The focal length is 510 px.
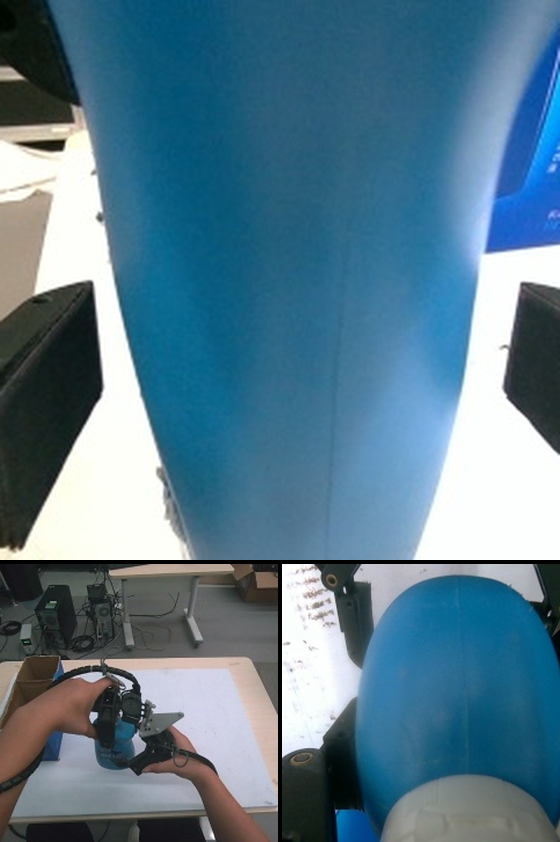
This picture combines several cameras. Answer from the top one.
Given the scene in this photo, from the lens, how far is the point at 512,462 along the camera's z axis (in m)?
0.226

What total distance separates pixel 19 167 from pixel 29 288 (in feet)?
1.847

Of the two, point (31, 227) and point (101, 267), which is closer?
point (101, 267)

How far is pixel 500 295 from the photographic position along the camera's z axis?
313 millimetres

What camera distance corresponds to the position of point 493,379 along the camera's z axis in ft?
0.858

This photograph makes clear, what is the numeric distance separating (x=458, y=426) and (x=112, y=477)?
0.157m

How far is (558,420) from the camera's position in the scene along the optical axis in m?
0.085

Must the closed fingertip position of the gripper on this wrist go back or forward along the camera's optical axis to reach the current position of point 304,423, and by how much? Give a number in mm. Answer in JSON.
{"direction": "back", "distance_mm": 32}

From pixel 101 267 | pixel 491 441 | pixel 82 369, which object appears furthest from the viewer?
pixel 101 267

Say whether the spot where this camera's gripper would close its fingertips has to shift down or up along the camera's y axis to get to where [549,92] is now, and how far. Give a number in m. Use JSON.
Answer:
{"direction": "up", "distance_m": 0.109}

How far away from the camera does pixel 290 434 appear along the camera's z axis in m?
0.082

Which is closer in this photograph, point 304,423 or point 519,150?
point 304,423

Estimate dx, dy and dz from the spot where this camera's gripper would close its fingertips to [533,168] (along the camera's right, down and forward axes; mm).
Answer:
(147, -74, 195)

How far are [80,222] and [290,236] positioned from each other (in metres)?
0.327

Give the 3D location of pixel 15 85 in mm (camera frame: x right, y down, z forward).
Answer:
(-884, -650, 1638)

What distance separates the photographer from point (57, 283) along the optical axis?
0.304 metres

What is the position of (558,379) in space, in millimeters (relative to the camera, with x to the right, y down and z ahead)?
(45, 16, 85)

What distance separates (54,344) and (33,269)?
4.577 feet

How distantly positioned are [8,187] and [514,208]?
1624mm

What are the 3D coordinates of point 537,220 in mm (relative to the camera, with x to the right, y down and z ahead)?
(167, -39, 337)

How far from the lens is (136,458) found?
0.218m

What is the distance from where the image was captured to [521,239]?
1.133 ft

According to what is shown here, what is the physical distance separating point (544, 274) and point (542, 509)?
16.8cm

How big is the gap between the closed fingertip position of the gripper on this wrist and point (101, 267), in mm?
238

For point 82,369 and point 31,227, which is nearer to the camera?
point 82,369

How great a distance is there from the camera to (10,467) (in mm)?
63

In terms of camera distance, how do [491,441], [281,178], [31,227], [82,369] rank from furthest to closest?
[31,227]
[491,441]
[82,369]
[281,178]
